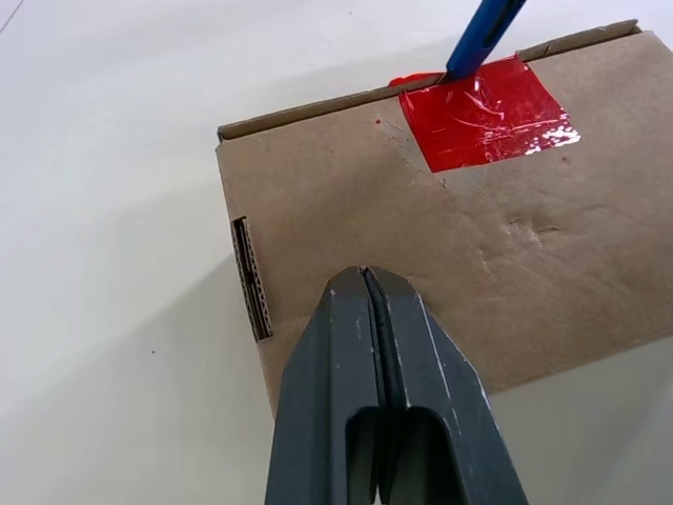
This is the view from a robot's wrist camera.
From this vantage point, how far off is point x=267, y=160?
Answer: ~0.120 metres
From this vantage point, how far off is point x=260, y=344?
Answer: ~0.097 metres
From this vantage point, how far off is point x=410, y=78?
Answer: ~0.134 metres
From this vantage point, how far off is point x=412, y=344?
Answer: ~0.066 metres
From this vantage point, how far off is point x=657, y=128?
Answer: ~0.120 metres
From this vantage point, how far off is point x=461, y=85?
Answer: ~0.131 metres
